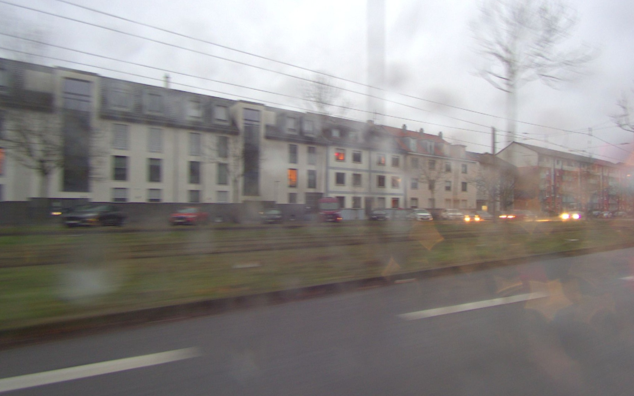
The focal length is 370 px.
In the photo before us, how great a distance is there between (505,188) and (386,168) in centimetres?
4182

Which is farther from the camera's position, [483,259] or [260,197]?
[260,197]

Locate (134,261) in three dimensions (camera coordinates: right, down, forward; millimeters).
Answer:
(-3560, 1200, 7232)

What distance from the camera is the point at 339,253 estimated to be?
8991mm

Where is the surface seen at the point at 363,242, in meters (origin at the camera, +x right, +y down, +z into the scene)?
(1.52, 1.40, 11.97)

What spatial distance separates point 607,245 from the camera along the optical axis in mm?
13147

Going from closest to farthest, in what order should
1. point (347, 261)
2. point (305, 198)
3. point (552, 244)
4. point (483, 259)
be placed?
1. point (347, 261)
2. point (483, 259)
3. point (552, 244)
4. point (305, 198)

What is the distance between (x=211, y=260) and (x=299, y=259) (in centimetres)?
181

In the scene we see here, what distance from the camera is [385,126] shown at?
59189 mm

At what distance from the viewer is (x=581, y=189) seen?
42.9m

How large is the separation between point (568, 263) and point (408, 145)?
48.7 meters

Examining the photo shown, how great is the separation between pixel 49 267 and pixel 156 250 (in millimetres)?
2840

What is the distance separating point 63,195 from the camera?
31.6 metres

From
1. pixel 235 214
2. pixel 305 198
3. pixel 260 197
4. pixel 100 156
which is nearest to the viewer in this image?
pixel 235 214

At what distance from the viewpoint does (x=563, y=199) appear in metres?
67.2

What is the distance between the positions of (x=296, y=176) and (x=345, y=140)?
8757 millimetres

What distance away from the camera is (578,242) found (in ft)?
41.6

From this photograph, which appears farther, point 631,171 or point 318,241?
point 631,171

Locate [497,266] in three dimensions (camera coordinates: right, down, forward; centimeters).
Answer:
(422, 155, 844)

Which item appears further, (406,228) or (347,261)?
(406,228)

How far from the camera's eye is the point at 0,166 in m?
29.3

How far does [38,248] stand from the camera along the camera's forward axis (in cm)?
947

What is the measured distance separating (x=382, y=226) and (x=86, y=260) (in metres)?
16.0
